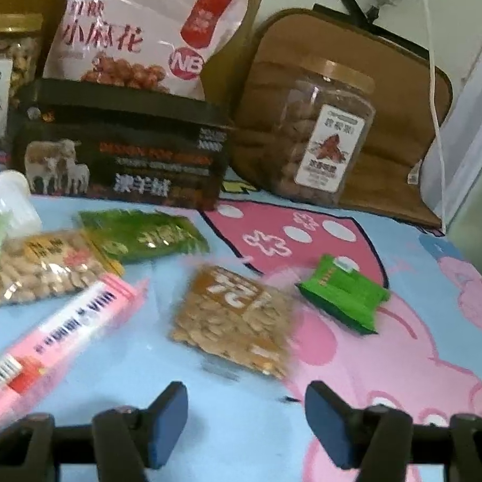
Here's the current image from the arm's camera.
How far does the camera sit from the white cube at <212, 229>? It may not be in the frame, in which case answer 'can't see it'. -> can't see it
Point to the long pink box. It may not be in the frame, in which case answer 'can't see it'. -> <50, 347>
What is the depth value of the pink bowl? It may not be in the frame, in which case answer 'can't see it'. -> can't see it
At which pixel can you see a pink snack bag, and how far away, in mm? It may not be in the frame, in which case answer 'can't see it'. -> <146, 32>, 369 millimetres
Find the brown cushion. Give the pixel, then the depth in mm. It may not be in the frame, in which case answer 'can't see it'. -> <392, 155>, 639 millimetres
